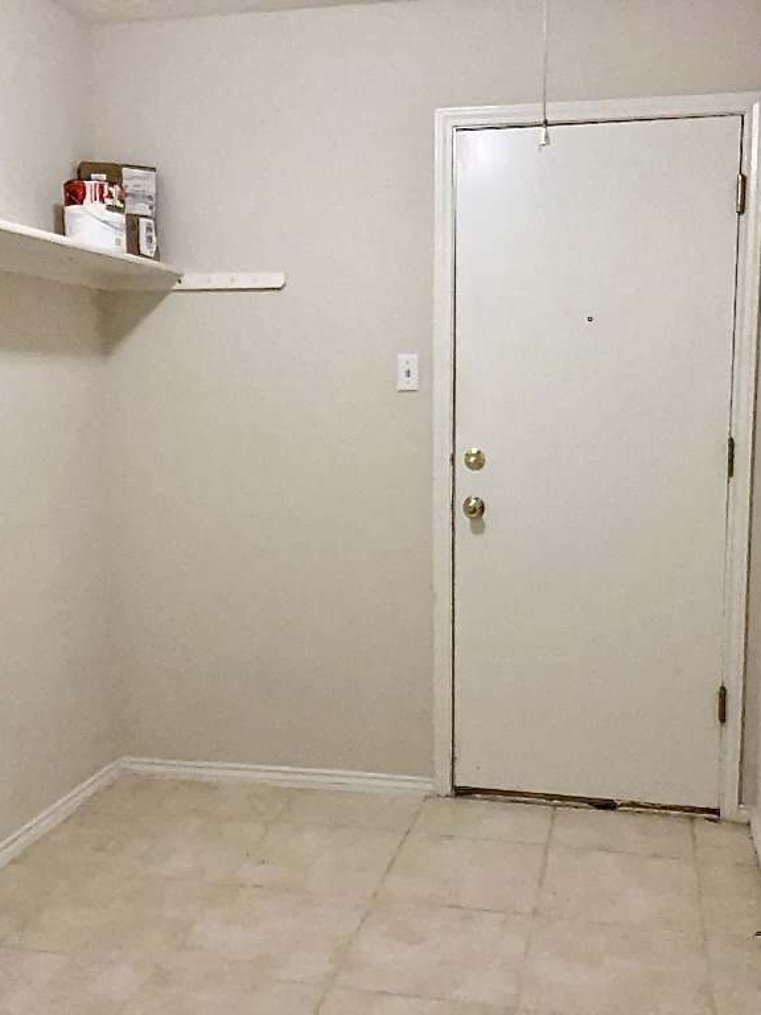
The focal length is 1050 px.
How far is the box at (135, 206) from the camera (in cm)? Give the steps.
Edge pixels: (126, 164), (126, 252)
Real size ≈ 26.8 cm
Apparent size = 252 − 164 = 88 px
Distance = focal length × real size ÷ apparent size = 1050 × 26.8 ÷ 88 = 319.8 cm
